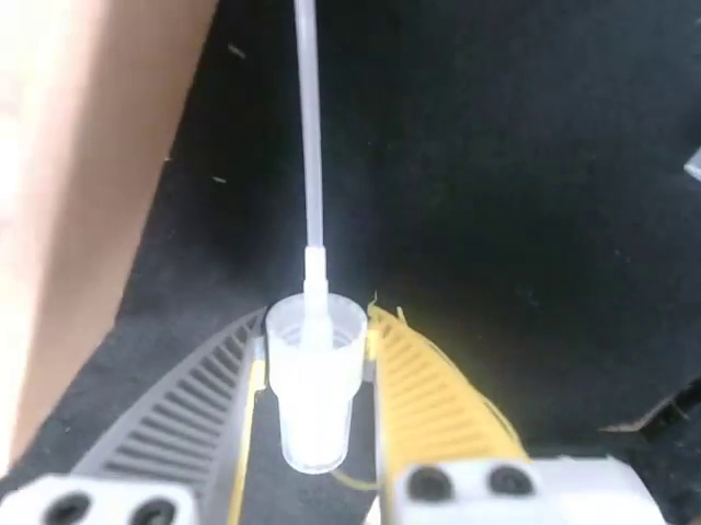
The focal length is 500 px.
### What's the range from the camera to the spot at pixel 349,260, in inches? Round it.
5 inches.

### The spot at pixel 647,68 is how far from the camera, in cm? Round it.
11 centimetres.

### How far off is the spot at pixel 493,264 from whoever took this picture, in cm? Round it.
13 centimetres.

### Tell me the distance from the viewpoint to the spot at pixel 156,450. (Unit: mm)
84 millimetres.

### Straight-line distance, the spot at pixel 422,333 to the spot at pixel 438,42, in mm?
76 millimetres.

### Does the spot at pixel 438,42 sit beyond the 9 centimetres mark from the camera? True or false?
True.

